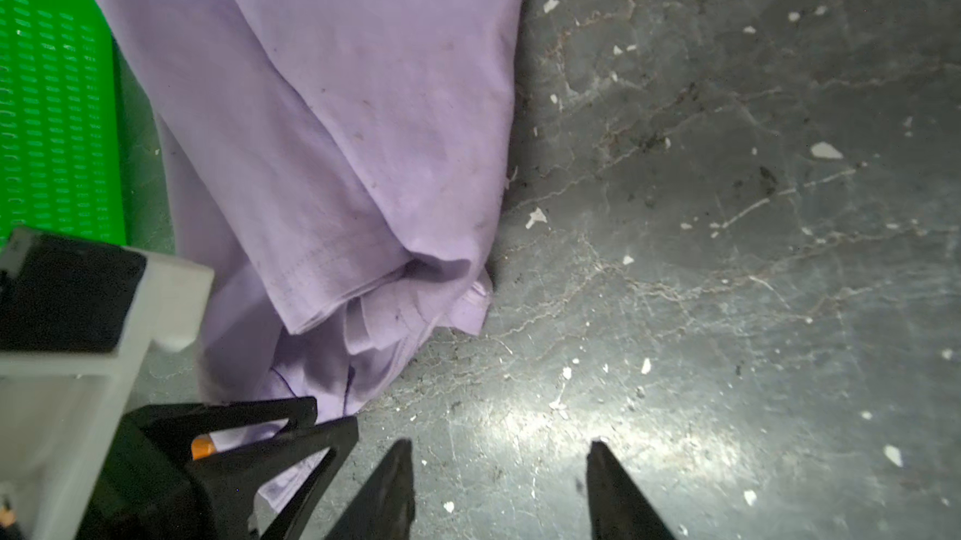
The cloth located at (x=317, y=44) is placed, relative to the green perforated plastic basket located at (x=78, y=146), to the right in this shot.
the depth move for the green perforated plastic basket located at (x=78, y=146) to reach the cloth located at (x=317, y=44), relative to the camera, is closer
